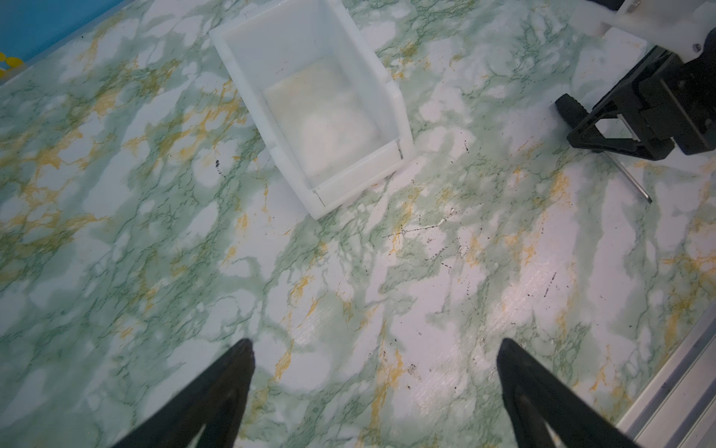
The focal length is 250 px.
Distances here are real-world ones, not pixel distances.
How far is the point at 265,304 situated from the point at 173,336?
9.7 cm

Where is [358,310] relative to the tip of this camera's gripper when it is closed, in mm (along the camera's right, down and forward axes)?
(-11, 45, 165)

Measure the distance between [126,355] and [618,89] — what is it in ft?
1.656

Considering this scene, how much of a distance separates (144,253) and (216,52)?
239 millimetres

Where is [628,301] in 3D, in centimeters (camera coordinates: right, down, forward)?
(26.8, 8.9, 26.0)

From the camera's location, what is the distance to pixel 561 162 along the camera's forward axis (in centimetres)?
28.8

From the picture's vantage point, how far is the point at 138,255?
0.269 metres

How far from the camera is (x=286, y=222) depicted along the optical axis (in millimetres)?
276

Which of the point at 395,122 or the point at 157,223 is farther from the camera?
the point at 157,223

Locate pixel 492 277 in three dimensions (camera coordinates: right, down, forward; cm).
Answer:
(12.9, 6.6, 26.5)

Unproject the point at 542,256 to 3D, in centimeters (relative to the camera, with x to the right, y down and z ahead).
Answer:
(18.4, 4.7, 26.9)

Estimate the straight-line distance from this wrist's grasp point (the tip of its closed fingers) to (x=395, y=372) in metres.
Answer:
0.185

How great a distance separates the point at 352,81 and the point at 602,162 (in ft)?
0.987

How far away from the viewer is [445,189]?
283 millimetres

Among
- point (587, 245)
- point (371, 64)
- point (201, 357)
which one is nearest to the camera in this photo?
point (371, 64)

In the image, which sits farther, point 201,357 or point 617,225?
point 617,225

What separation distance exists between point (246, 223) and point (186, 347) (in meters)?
0.129

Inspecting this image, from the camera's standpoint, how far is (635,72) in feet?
0.666

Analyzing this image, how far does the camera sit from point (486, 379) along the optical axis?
0.810ft

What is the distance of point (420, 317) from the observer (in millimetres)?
257

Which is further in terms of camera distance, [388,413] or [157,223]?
[157,223]

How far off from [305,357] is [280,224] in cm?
13.0

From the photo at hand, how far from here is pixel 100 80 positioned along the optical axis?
0.310m

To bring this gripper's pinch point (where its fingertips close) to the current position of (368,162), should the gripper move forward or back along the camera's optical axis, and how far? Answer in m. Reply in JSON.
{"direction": "forward", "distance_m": 0.149}

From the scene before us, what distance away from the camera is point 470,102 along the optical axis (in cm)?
30.3

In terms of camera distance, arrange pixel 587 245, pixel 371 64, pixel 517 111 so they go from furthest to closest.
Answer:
1. pixel 517 111
2. pixel 587 245
3. pixel 371 64

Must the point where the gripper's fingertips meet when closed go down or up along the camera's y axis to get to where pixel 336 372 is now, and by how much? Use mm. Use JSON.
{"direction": "down", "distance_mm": 99}
